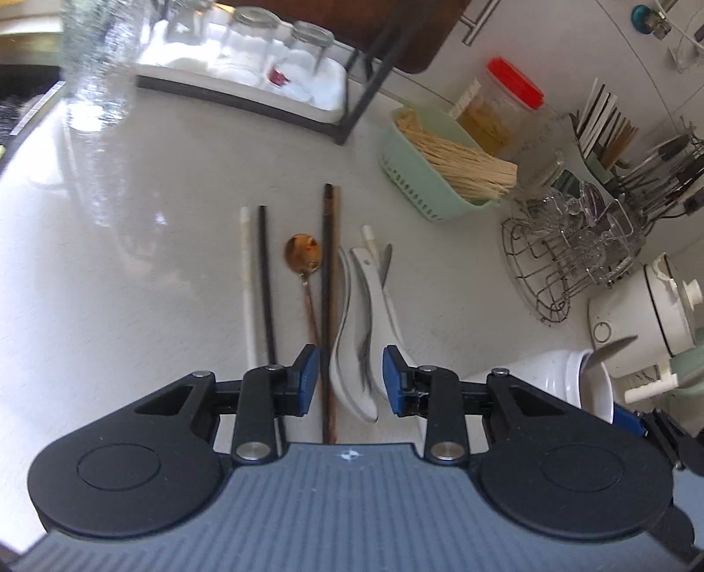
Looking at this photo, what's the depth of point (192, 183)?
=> 24.1 centimeters
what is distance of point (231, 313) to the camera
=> 21.3 centimeters
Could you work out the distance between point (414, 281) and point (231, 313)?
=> 16.8 centimeters
